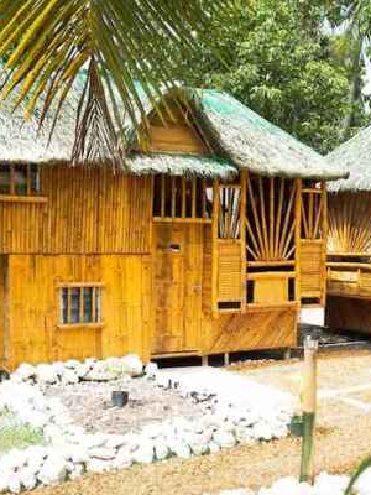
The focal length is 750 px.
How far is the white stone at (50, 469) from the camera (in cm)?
604.3
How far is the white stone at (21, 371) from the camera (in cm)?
936.7
